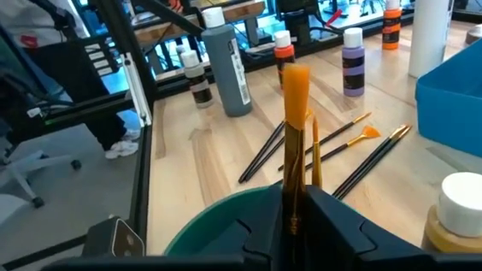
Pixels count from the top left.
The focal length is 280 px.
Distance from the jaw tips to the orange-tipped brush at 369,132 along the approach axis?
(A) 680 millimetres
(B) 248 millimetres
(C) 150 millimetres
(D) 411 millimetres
B
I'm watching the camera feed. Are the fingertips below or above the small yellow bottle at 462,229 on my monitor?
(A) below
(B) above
B
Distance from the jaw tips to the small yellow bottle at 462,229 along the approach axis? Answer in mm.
21 millimetres.
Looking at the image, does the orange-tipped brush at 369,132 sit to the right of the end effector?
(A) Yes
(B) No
A
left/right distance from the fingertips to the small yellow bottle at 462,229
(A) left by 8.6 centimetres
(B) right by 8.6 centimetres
B
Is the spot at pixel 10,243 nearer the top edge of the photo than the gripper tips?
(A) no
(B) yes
A
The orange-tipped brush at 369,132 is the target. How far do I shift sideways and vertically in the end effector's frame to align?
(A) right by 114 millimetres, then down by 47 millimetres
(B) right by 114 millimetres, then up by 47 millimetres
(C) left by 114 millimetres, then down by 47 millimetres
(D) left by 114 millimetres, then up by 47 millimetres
A
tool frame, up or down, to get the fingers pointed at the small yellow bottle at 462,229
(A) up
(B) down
B
